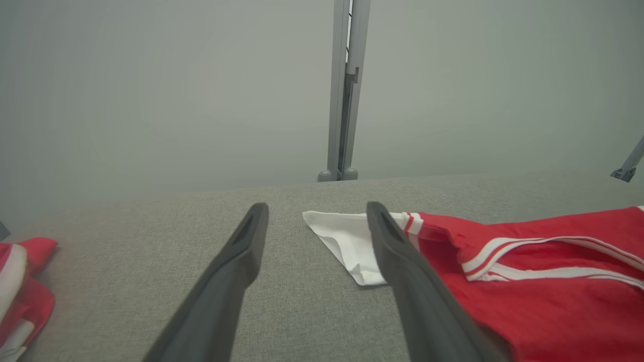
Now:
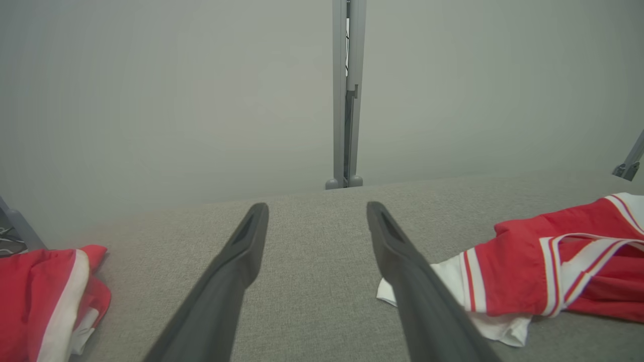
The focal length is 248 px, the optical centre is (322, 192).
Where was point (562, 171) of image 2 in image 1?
[569, 173]
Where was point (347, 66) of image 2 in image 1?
[348, 48]
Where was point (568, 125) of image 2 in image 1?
[570, 126]
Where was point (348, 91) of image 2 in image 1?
[347, 75]
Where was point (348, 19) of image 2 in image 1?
out of view
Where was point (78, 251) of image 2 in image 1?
[15, 247]
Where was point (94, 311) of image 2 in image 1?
[28, 325]
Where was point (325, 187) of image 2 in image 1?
[317, 179]
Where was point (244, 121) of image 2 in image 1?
[231, 102]
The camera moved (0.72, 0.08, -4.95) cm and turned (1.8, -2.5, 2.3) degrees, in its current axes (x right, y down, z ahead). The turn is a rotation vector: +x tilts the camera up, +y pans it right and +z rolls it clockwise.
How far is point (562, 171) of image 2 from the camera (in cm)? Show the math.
Same point in image 1: (569, 173)
Lens distortion: too large to triangulate
Estimated depth ≈ 50.2 cm
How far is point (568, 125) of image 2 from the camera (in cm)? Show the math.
Same point in image 1: (570, 126)
Lens distortion: too large to triangulate
Estimated depth ≈ 73.1 cm
